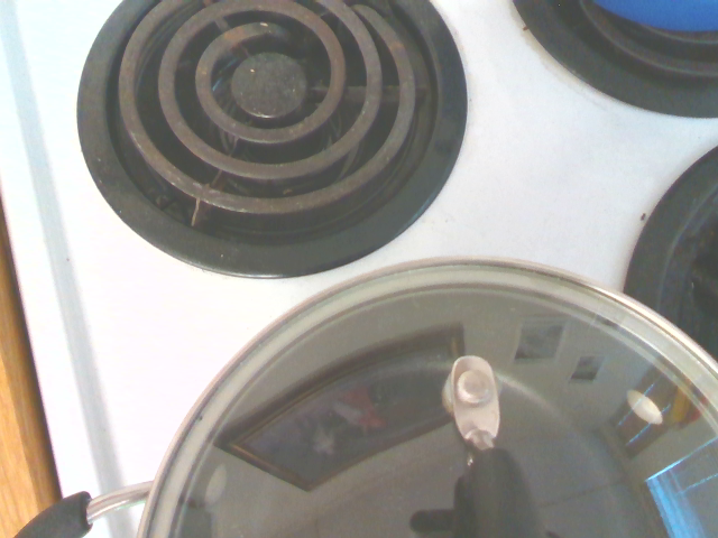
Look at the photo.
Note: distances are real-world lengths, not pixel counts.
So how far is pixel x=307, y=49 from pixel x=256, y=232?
approx 96 millimetres
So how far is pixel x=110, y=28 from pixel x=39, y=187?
approx 84 millimetres
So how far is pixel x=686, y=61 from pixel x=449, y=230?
approx 139 millimetres
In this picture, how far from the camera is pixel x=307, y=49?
Around 331 millimetres.
